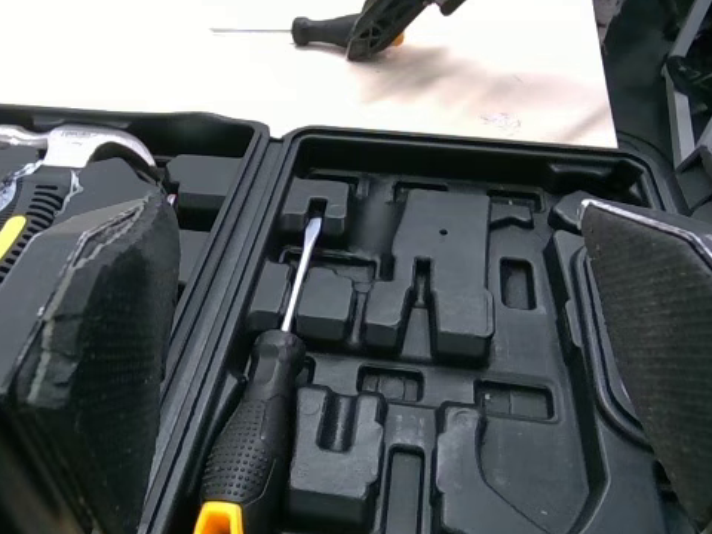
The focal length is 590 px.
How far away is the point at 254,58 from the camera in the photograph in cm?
47.1

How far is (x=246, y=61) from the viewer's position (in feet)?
1.531

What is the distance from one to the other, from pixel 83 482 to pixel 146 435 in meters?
0.016

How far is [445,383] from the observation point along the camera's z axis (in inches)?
8.95

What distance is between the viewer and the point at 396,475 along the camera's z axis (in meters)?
0.202

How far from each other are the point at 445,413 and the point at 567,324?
6.5 cm

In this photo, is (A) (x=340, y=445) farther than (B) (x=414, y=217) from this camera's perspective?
No

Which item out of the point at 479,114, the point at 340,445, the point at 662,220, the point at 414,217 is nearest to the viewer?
the point at 662,220

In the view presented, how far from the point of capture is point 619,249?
9.0 centimetres

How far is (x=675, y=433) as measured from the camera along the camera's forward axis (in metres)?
0.076

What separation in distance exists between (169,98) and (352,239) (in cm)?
22.7

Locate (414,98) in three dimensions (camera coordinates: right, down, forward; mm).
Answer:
(41, -120, 416)

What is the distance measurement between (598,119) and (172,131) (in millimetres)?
276

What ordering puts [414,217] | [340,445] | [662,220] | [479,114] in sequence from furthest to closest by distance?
[479,114] > [414,217] > [340,445] > [662,220]

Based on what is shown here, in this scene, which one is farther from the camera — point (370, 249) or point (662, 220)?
point (370, 249)

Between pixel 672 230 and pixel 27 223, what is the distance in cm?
26.4

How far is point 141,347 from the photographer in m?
0.076

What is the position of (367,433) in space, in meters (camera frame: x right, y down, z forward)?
(0.004, 0.057, 0.200)

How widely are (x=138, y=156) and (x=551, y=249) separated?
0.208 m

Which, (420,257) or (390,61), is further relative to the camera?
(390,61)

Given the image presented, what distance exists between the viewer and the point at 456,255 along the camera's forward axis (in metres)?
0.259

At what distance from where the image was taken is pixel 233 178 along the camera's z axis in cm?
28.2

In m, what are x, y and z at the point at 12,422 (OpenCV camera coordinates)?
(-0.033, 0.015, 0.054)
